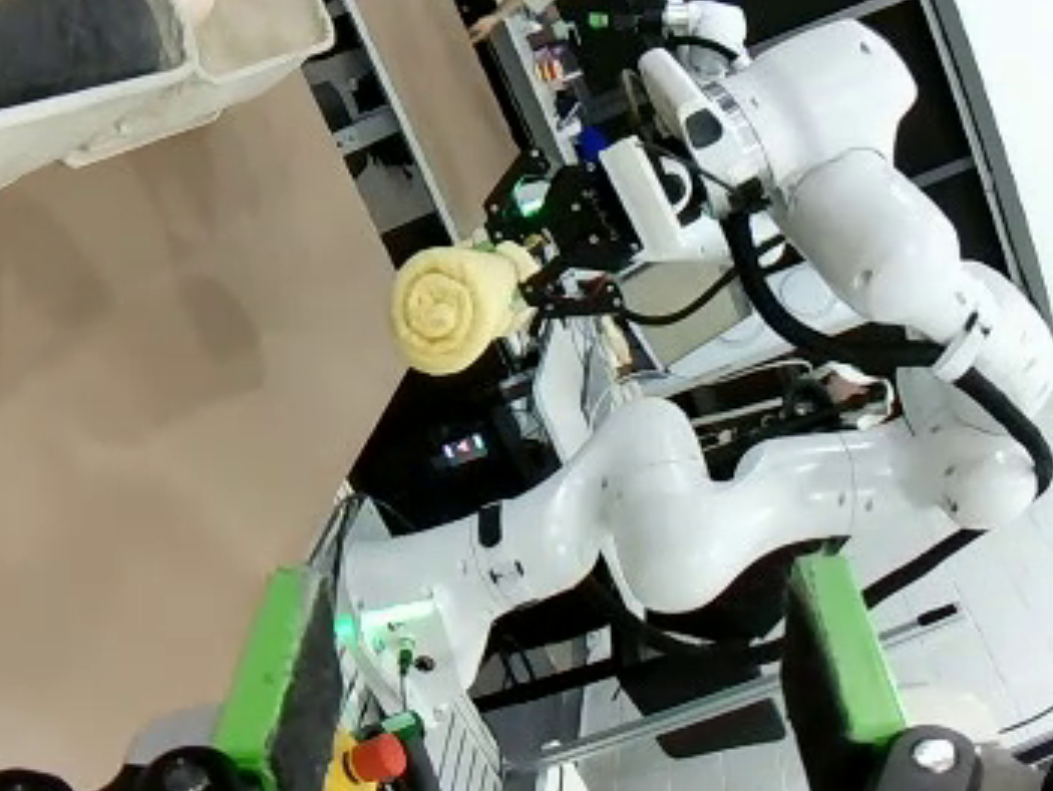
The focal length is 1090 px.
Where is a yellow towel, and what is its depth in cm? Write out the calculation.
Location: (452, 296)
Endpoints: (461, 247), (466, 364)
Size in the image = √((466 − 461)² + (364 − 247)²) = 117 px
Real size ≈ 7.7 cm
Distance = focal length × real size / size in the image = 1090 × 7.7 / 117 = 71.7 cm
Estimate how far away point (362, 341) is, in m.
1.035
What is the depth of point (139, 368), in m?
0.639
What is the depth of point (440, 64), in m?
2.326
